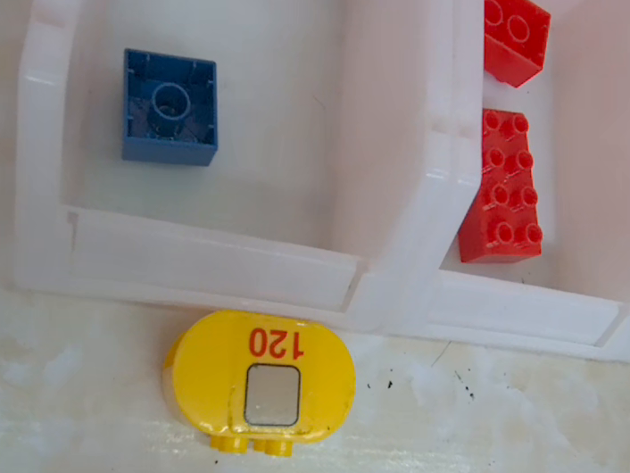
- Suppose two grippers wait at opposite side edges of the image. Which one, left or right, has the shorter reach to the blue cube brick @ (170, 86)?
- Left.
- If this photo were printed on thin paper and viewed from the back against a light, which side would the blue cube brick @ (170, 86) be on, right or left?
- Right.
